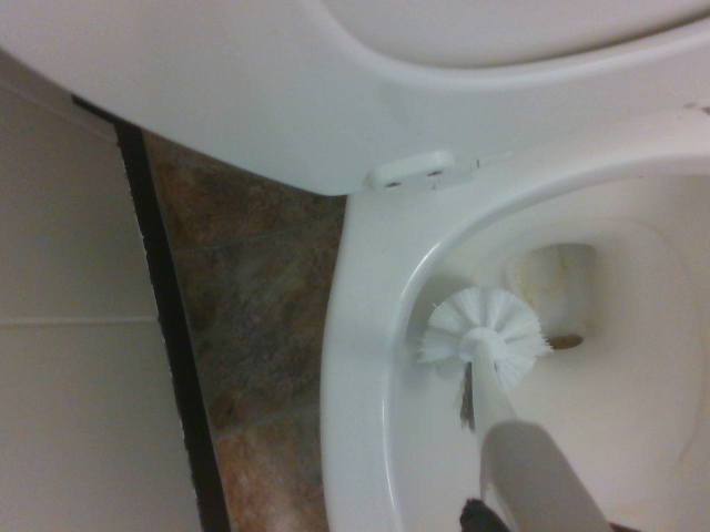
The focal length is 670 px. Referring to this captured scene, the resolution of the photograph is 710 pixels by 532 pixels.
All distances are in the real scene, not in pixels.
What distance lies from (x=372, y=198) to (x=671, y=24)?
0.152 metres

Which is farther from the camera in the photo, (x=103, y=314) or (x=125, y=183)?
(x=125, y=183)

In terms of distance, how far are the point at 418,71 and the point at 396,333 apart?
5.95 inches

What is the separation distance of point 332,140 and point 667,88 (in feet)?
0.469

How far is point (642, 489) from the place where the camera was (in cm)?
47.7

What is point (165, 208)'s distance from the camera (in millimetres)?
693

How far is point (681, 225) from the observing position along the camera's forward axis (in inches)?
18.24

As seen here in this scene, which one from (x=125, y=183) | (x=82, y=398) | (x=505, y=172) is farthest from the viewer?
(x=125, y=183)

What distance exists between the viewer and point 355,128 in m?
0.249

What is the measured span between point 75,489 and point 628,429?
1.259ft

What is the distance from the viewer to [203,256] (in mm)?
694

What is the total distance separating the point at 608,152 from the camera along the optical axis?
327 mm

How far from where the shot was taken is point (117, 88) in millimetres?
198

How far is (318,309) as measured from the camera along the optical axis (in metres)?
0.698

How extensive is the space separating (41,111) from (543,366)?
44.1cm

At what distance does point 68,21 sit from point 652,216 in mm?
413

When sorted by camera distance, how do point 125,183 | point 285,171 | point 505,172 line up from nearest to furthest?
point 285,171
point 505,172
point 125,183

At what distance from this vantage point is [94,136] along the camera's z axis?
597 mm

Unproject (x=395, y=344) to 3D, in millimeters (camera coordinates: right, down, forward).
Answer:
(20, 44, 340)

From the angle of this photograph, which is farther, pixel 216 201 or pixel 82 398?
pixel 216 201

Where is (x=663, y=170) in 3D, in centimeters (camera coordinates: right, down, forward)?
(15.7, -4.5, 34.5)

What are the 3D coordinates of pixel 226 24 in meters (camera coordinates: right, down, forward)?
(-0.035, -0.063, 0.181)

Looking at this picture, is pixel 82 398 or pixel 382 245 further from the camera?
pixel 82 398
